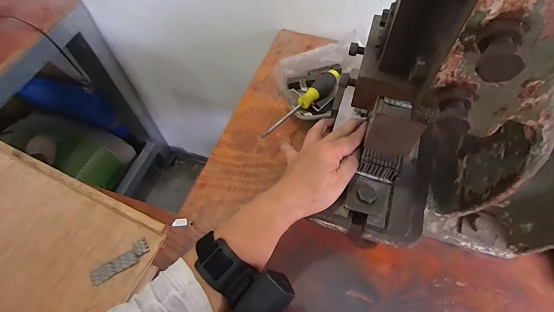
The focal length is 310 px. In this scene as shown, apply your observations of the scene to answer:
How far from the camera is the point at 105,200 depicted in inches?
18.32

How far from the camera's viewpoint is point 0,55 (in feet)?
2.09

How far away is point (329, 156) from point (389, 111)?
0.08 meters

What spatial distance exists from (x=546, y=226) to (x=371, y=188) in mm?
203

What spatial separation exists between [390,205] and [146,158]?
106.4cm

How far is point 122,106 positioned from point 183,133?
256 mm

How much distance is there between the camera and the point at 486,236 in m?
0.38

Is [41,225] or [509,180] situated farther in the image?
[41,225]

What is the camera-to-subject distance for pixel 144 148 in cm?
118.8

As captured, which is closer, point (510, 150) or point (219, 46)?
point (510, 150)

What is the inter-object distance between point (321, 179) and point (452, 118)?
14.9 centimetres

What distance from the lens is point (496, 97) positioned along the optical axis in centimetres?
17.6

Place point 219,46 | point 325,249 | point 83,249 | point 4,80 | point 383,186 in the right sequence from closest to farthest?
point 383,186, point 325,249, point 83,249, point 4,80, point 219,46

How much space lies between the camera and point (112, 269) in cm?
43.7

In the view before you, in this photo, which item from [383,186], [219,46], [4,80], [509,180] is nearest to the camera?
[509,180]

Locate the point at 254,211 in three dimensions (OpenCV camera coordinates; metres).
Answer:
(-0.022, 0.055, 0.306)

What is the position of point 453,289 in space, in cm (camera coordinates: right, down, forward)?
(21.4, 16.2, 37.5)

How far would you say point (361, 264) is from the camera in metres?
0.39

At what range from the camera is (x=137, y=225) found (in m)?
0.47

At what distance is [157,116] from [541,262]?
113.3 cm

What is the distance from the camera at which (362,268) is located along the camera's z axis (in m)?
0.39

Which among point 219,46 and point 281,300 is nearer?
point 281,300

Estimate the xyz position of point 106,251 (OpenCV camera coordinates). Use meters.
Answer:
(-0.248, 0.139, 0.448)
